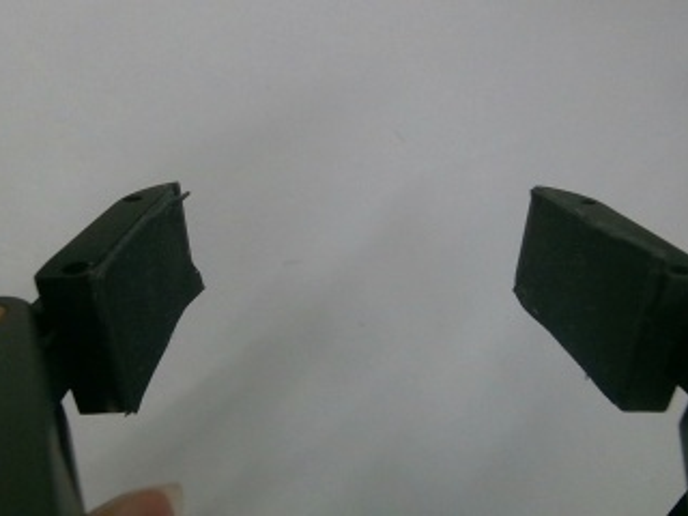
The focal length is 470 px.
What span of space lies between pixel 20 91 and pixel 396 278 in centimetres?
16.0

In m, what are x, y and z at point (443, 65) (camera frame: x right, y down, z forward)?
(0.043, -0.083, 0.202)

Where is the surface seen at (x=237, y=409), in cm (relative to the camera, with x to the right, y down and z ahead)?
(-3.1, 4.5, 13.6)

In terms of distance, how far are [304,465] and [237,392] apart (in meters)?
0.029

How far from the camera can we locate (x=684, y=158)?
19.5cm

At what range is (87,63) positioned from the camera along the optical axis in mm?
184

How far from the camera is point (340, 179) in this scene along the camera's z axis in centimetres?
17.3

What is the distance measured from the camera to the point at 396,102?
0.191 metres

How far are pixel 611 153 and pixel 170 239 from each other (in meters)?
0.178

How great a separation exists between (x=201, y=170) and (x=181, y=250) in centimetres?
7.4

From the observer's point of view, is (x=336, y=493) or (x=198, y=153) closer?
(x=336, y=493)

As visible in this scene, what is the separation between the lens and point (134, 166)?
16.6 cm

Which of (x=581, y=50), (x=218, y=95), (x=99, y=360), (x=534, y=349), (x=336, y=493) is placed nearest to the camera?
(x=99, y=360)

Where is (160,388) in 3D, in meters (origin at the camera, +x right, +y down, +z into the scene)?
(-0.054, 0.039, 0.136)

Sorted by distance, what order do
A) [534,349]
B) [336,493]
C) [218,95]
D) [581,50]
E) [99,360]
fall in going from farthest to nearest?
[581,50]
[218,95]
[534,349]
[336,493]
[99,360]

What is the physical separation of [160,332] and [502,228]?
0.414 feet

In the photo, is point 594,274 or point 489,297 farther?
point 489,297

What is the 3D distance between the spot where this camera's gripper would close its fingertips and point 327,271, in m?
0.051

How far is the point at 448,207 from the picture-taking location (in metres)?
0.173

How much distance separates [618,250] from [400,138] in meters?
0.113

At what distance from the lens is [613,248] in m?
0.084

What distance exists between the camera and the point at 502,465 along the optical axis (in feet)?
0.452

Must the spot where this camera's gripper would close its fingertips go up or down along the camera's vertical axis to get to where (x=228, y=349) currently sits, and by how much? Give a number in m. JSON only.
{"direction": "down", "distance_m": 0.033}

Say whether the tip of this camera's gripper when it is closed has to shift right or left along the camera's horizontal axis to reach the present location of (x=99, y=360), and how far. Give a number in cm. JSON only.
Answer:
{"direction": "left", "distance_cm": 4.1}

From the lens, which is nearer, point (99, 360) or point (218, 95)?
point (99, 360)

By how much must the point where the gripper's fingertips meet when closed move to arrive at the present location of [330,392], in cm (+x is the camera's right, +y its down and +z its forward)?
(-0.6, 4.5, 3.3)

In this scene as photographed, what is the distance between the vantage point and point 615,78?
8.27 inches
